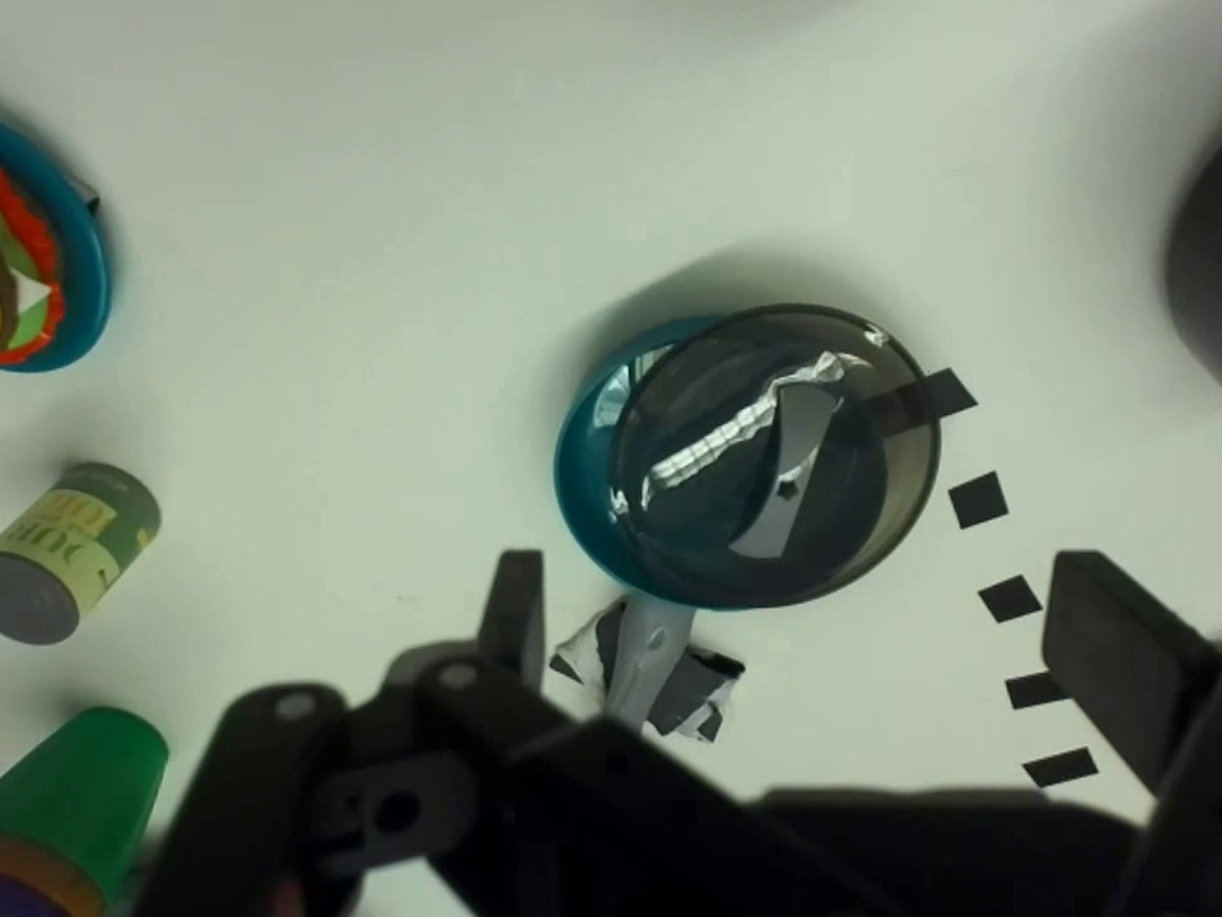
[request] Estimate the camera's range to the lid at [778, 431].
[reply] 288 millimeters
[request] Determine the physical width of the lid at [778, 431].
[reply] 107 millimeters
